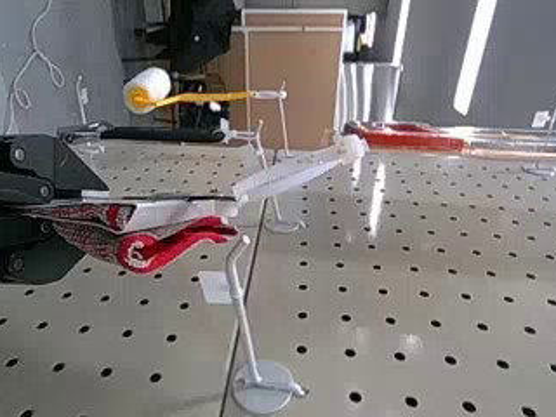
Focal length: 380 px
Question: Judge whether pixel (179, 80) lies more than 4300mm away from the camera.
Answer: no

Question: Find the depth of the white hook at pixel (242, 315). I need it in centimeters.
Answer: That's 17.1cm.

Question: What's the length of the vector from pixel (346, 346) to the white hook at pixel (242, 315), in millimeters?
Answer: They're about 86mm apart.

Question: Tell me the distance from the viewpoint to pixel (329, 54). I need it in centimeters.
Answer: Close to 333.6cm.

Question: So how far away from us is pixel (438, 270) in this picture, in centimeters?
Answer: Depth: 29.1cm.

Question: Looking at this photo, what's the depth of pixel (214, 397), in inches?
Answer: Depth: 7.8in.

